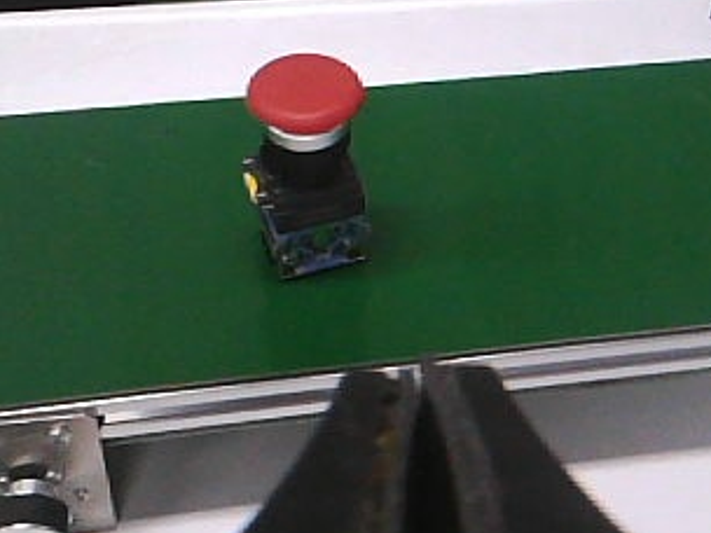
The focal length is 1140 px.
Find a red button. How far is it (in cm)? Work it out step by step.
Position in the image: (302, 92)
Edges: (249, 94), (366, 94)
Apparent size = 366 − 249 = 117 px
Real size ≈ 3.8 cm
Depth = focal length × real size ÷ apparent size = 1140 × 3.8 ÷ 117 = 37.0 cm
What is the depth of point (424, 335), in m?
0.390
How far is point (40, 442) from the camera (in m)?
0.370
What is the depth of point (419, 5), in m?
0.658
